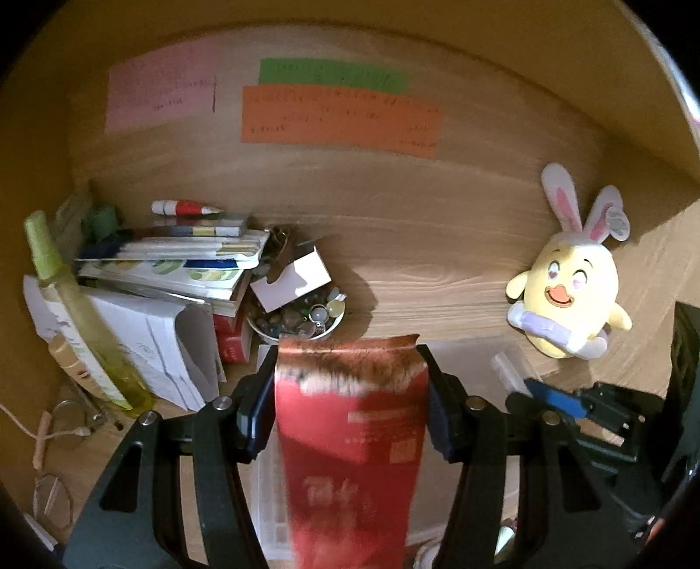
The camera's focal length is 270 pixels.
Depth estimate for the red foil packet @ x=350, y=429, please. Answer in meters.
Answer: 0.084m.
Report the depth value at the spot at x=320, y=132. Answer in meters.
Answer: 0.237m.
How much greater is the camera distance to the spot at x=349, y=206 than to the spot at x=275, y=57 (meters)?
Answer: 0.108m.
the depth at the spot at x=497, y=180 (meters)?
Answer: 0.286m.
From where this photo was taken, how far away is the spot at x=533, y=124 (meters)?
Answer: 0.238m.
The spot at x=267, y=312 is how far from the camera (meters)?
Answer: 0.260m.
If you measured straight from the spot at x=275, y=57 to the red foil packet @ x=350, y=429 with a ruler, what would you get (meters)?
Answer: 0.293m.
